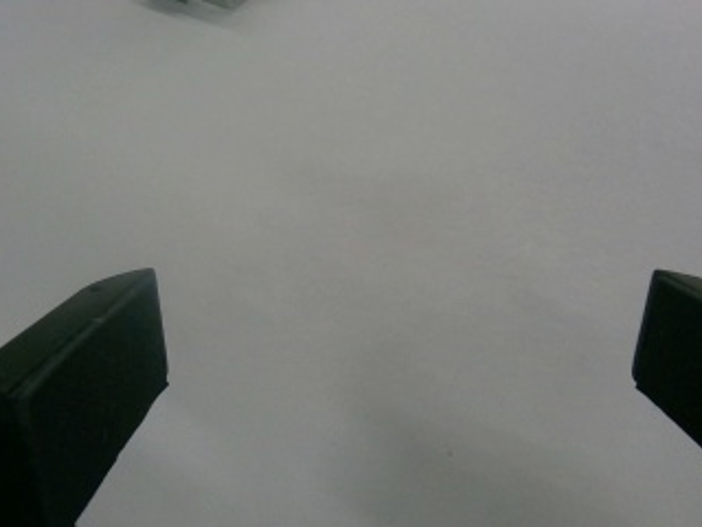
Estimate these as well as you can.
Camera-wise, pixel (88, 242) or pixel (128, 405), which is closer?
pixel (128, 405)

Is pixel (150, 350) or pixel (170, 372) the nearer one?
pixel (150, 350)

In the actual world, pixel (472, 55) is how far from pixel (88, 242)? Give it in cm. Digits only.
20.2

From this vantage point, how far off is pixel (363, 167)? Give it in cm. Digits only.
20.6

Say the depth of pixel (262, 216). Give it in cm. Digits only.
19.3

